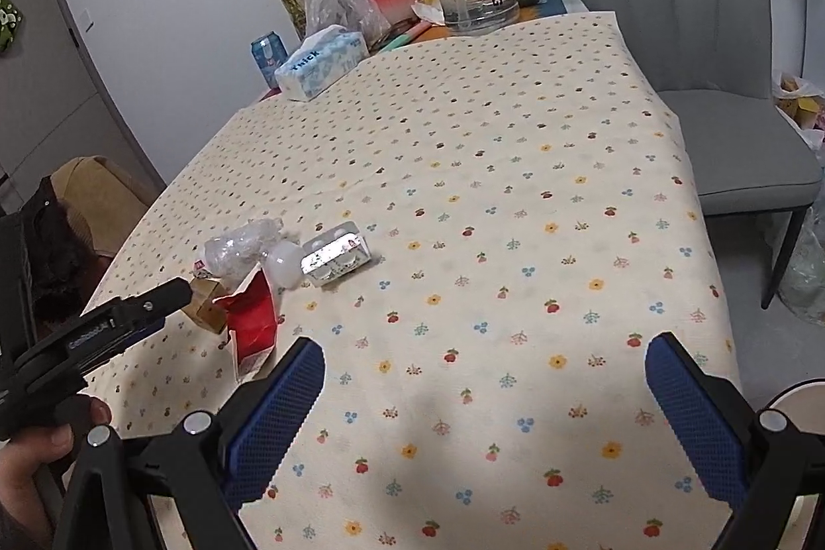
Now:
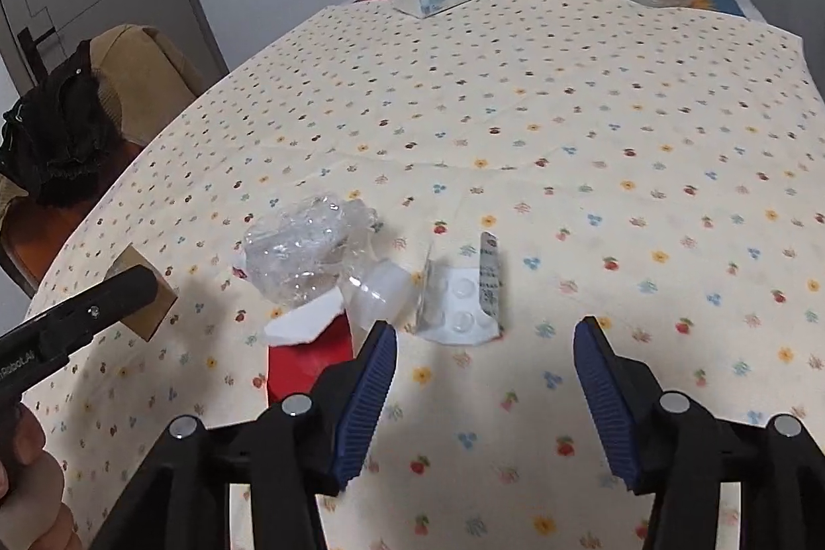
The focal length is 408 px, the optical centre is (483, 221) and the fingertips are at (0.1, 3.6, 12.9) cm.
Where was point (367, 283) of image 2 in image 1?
[274, 254]
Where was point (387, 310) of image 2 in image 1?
[284, 268]
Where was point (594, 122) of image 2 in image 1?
[418, 134]
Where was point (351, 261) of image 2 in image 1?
[265, 246]
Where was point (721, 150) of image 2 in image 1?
[511, 120]
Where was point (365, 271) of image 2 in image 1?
[272, 248]
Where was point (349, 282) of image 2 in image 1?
[260, 257]
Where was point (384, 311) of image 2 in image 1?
[282, 269]
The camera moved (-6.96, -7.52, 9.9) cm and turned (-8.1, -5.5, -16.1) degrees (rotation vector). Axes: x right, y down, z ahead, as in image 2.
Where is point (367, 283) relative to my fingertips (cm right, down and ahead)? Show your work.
Match in image 1: (274, 254)
Lens distortion: significant, but it mostly cancels in the depth
With the camera's turn undone = (274, 254) rotated by (8.1, 5.5, 16.1) degrees = (326, 145)
Disparity in y = 145 - 283 = -138 px
Pixels from centre = 145 - 221 = -76 px
Depth = (focal length * move down - pixels from centre * move ahead) / disparity = (408 * (-7.52) - (-76) * 9.9) / (-138) = (-3068.16 - (-752.4)) / (-138) = -2315.76 / (-138) = 16.8 cm
Right of the camera ≈ -5.0 cm
Down from the camera ≈ 2.6 cm
From the fingertips = (right, down, depth) - fingertips = (-5.0, 2.6, 16.8) - (0.1, 3.6, 12.9) = (-5.1, -1.0, 3.9) cm
Between the fingers? no
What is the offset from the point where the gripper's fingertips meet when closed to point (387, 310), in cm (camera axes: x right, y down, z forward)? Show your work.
Match in image 1: (284, 268)
Lens distortion: significant, but it mostly cancels in the depth
With the camera's turn undone = (284, 268) rotated by (8.1, 5.5, 16.1) degrees = (332, 161)
Disparity in y = 161 - 310 = -149 px
Pixels from centre = 161 - 221 = -60 px
Depth = (focal length * move down - pixels from centre * move ahead) / disparity = (408 * (-7.52) - (-60) * 9.9) / (-149) = (-3068.16 - (-594)) / (-149) = -2474.16 / (-149) = 16.6 cm
Right of the camera ≈ -4.1 cm
Down from the camera ≈ 3.8 cm
From the fingertips = (right, down, depth) - fingertips = (-4.1, 3.8, 16.6) - (0.1, 3.6, 12.9) = (-4.2, 0.2, 3.7) cm
Between the fingers? no
